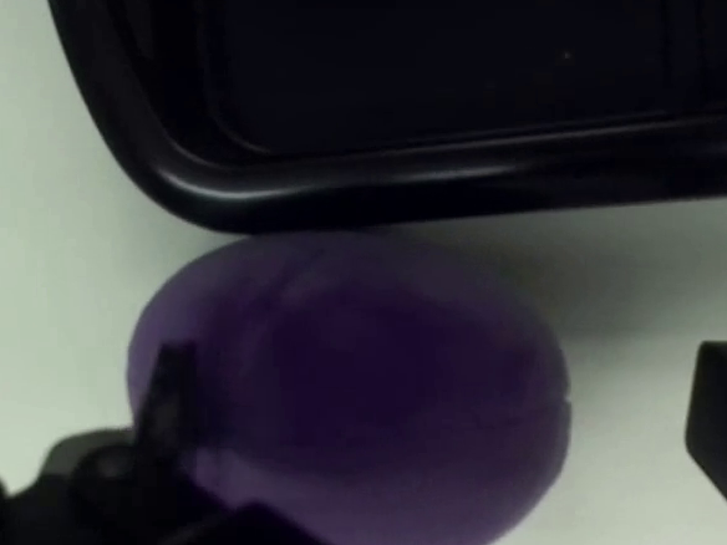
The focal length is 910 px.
Can you tell how far pixel <636, 413> is from the camera? Report lengths in centimetres. Roughly is fine. Answer in a sentence.
Answer:
The distance between the lens and pixel <636, 413> is 20 cm.
What depth does the camera see pixel <594, 309> at? Report lengths in centimetres. Roughly is fine. Answer in a sentence.
Answer:
Seen from the camera, pixel <594, 309> lies at a depth of 20 cm.
camera to pixel <44, 172> distance pls
Report lengths in centimetres. Roughly is fine. Answer in a sentence.
Answer:
The camera sees pixel <44, 172> at a depth of 22 cm.
Going by depth from the camera, is pixel <171, 436> the nearer one relative to pixel <131, 322>? Yes or no?
Answer:
Yes
How far into the scene is pixel <453, 11>, counting from the camera? Report lengths in centimetres. Roughly is fine. Answer in a sentence.
Answer:
Pixel <453, 11> sits 20 cm from the camera.
Need depth of pixel <649, 531> from the camera. Report lengths in centimetres. Roughly is fine. Answer in a sentence.
Answer:
The distance from the camera to pixel <649, 531> is 21 cm.
